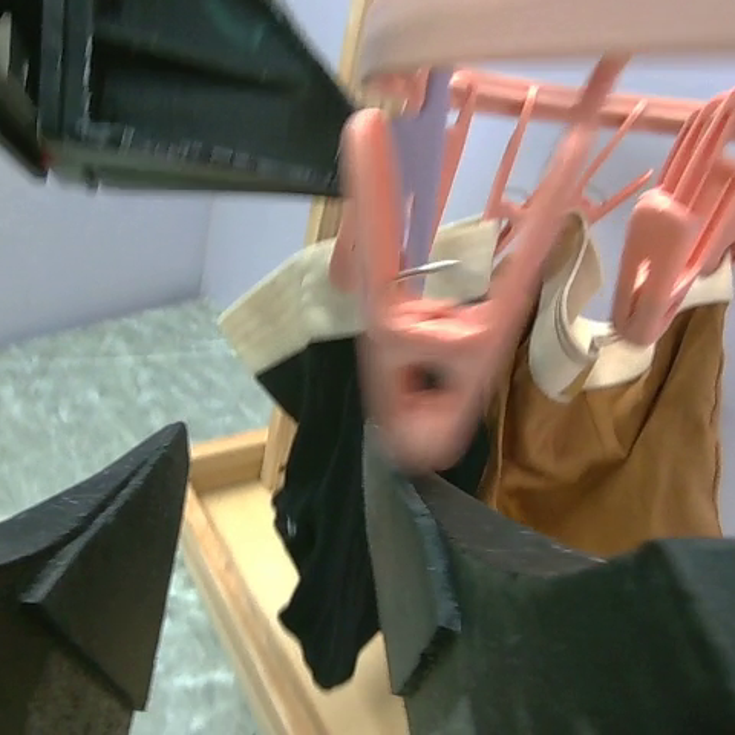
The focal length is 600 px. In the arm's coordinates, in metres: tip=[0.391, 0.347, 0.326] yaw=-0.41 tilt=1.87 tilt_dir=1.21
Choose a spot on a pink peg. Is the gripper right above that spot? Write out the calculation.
Pink peg: at (423, 356)
Going straight down, the gripper lands: below the picture
Error right in the picture ≈ 0.024 m
Error up in the picture ≈ -0.019 m (measured parallel to the ground, though from here the point appears above the landing spot)
Picture right, in the arm's axes = (cos(yaw), sin(yaw)) = (cos(-0.41), sin(-0.41)) = (0.917, -0.399)
Picture up, in the arm's axes = (-sin(yaw), cos(yaw)) = (0.399, 0.917)
Move = error right · picture right + error up · picture up = 0.024 · (0.917, -0.399) + (-0.019) · (0.399, 0.917) = (0.014, -0.027) m
Goal = tip + move = (0.391, 0.347) + (0.014, -0.027) = (0.405, 0.320) m
Length of the move = √(0.014² + (-0.027)²) = 0.030 m
Lined up (within 0.02 m)? 0.030 ≥ 0.02, so no
